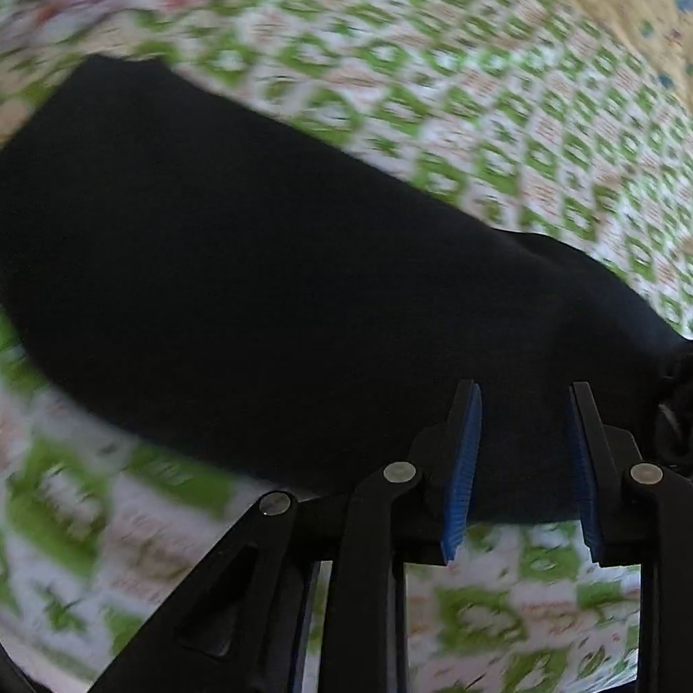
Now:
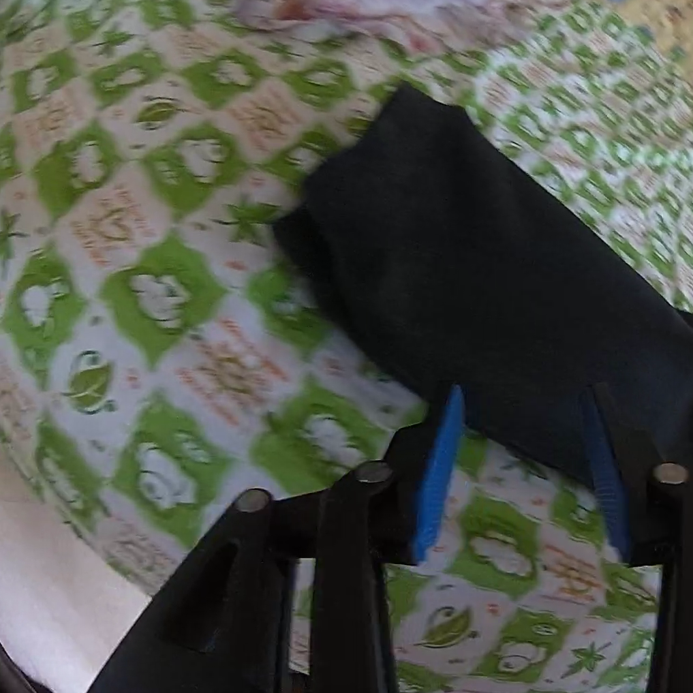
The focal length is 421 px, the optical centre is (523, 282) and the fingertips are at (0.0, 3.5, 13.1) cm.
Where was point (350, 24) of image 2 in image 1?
[95, 7]
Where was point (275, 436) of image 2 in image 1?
[18, 499]
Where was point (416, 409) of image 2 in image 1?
[137, 445]
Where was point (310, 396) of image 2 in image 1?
[40, 449]
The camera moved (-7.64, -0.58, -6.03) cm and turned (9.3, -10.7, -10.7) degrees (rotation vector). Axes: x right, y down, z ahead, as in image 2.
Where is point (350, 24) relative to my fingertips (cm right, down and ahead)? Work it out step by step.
Same point in image 1: (95, 7)
Lens distortion: too large to triangulate
Depth by eye ≈ 23.1 cm
Right of the camera ≈ -11.9 cm
Down from the camera ≈ -17.7 cm
Offset = (right, down, depth) - fingertips = (-11.9, -17.7, 23.1) - (0.0, 3.5, 13.1) = (-11.9, -21.2, 10.0) cm
Between the fingers? no
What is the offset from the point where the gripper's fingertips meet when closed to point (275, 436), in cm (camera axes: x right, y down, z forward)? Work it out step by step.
Same point in image 1: (18, 499)
Lens distortion: too large to triangulate
Depth by eye ≈ 11.8 cm
Right of the camera ≈ -8.4 cm
Down from the camera ≈ 5.2 cm
Offset = (right, down, depth) - fingertips = (-8.4, 5.2, 11.8) - (0.0, 3.5, 13.1) = (-8.4, 1.7, -1.3) cm
Between the fingers? no
